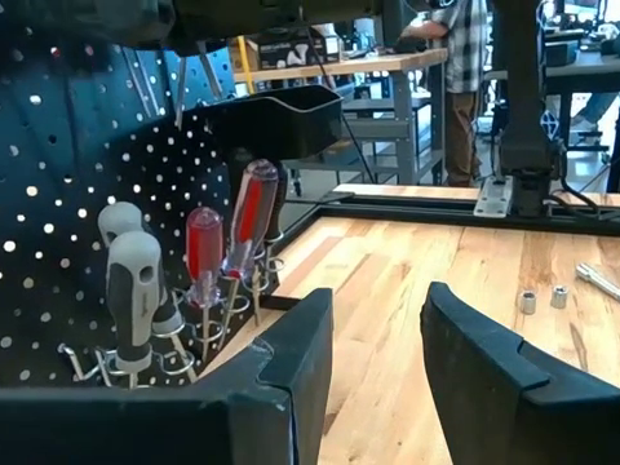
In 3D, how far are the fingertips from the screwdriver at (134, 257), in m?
Approximately 0.163 metres.
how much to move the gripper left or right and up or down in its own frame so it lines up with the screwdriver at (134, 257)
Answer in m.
Aligning the claw with the screwdriver at (134, 257) in gripper coordinates takes 0.121 metres to the left and 0.030 metres down.
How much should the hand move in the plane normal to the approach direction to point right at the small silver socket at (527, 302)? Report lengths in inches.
You'd move 7.7 inches to the right and 6.8 inches down.
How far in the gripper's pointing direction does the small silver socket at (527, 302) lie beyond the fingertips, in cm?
31.8 centimetres.
